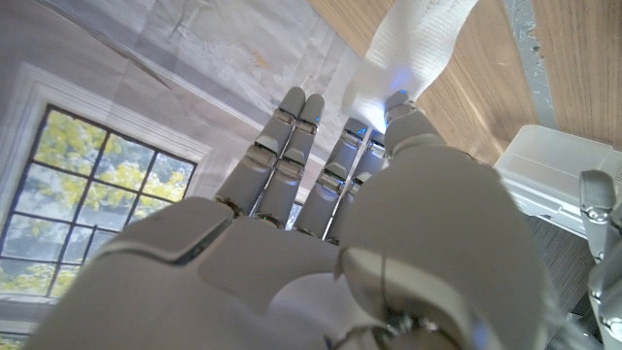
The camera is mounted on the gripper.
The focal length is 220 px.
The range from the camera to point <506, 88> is 29.6 centimeters.
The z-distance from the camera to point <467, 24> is 23.5 centimeters.
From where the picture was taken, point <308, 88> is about 39.4 centimeters away.
